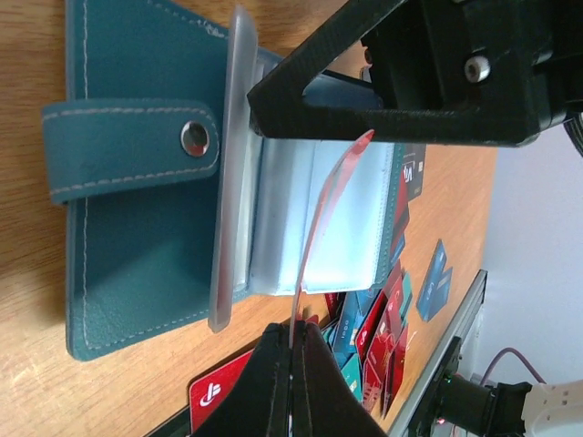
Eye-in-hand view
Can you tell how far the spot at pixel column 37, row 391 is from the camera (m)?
around 0.099m
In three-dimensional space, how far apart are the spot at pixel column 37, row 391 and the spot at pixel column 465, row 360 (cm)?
around 72.5cm
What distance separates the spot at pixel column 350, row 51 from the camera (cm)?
around 19.3cm
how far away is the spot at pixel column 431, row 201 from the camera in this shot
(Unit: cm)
around 35.2cm
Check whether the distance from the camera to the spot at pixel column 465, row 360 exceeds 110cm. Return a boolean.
false
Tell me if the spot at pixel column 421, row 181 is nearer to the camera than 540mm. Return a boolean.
true
